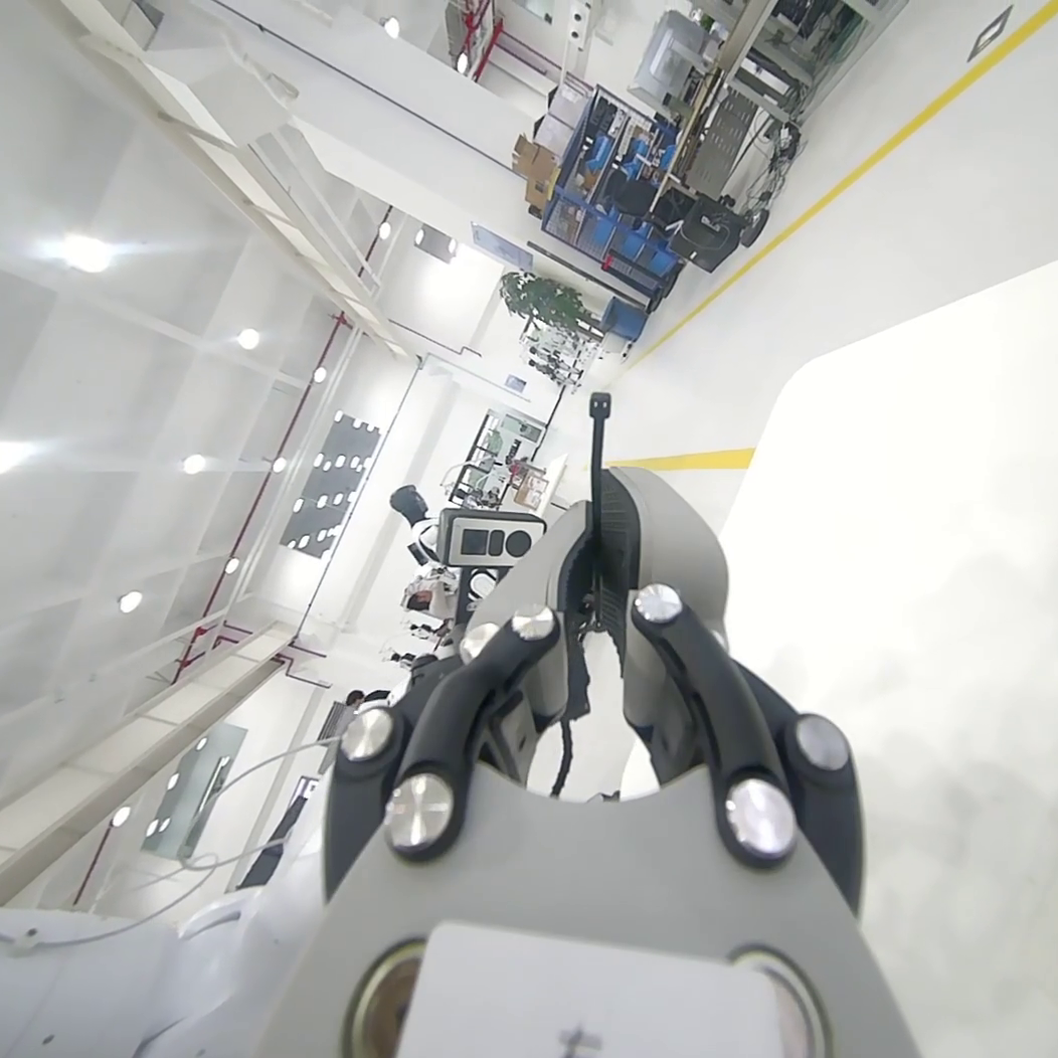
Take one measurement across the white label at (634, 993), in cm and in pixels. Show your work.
Real size: about 3.8 cm
Edge pixels: (413, 993), (792, 993)
Apparent size = 792 - 413 = 379 px
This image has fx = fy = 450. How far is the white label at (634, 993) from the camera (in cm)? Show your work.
Depth = focal length * real size / apparent size = 450 * 3.8 / 379 = 4.5 cm
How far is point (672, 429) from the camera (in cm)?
312.6
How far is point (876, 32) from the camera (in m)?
2.52
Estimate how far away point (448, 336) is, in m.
6.49
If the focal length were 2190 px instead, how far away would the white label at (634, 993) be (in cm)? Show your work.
Depth = focal length * real size / apparent size = 2190 * 3.8 / 379 = 22.0 cm
